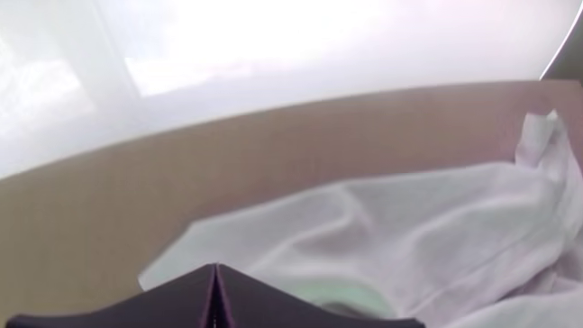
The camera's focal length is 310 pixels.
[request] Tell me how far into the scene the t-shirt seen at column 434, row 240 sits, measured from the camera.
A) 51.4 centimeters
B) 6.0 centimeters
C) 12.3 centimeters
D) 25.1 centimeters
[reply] D)
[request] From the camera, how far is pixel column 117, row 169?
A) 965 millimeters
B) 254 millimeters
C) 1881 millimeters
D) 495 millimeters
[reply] B)
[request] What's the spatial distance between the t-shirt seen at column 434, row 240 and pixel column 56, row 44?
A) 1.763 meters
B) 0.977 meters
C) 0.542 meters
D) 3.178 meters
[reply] C)
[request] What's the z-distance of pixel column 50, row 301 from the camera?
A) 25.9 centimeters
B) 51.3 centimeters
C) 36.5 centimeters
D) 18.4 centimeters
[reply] D)
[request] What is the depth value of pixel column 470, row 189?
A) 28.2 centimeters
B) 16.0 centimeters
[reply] A)
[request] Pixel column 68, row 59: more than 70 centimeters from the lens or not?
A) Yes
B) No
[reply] B)
